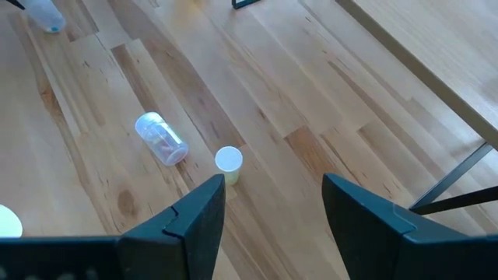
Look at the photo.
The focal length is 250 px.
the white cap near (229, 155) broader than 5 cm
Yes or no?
no
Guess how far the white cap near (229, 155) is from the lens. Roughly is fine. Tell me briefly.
In this image, the depth of the white cap near (229, 155) is roughly 25 cm.
